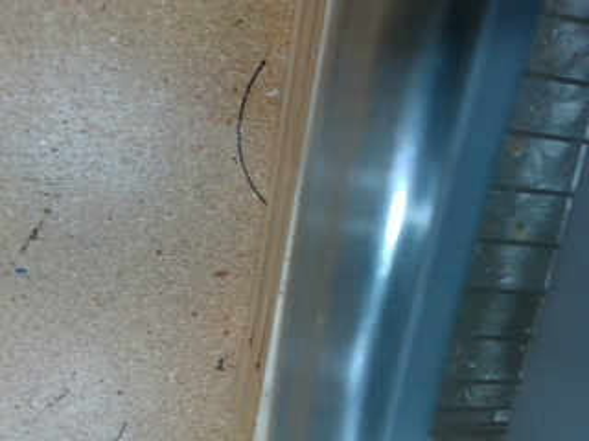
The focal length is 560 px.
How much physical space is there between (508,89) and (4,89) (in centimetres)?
22.8

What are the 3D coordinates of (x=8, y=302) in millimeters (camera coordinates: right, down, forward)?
(-153, 44, 294)

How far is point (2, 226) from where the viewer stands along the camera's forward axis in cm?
28.2

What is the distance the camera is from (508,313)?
0.279 m

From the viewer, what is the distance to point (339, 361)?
0.825 feet

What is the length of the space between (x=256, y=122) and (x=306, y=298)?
100 mm

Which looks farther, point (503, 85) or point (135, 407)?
point (135, 407)

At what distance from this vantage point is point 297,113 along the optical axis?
0.253 meters

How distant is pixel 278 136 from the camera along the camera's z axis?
0.948 ft

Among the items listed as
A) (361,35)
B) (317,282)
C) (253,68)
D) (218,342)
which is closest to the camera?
(361,35)

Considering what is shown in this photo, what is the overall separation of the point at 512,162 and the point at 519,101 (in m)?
0.027

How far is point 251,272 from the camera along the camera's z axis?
0.320 metres

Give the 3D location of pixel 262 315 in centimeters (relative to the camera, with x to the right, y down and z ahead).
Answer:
(-2.1, 5.0, 28.9)

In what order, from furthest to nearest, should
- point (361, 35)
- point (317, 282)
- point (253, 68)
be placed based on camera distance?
point (253, 68) > point (317, 282) > point (361, 35)

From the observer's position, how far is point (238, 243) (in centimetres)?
31.2

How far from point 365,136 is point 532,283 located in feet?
0.397

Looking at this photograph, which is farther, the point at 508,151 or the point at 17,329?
the point at 17,329

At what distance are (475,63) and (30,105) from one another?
203mm

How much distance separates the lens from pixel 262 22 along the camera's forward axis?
0.279 m

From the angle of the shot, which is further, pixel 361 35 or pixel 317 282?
pixel 317 282

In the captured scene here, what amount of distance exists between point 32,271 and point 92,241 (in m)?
0.034

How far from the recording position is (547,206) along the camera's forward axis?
0.876ft

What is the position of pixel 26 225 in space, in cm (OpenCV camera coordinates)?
(-13.8, 0.3, 28.4)
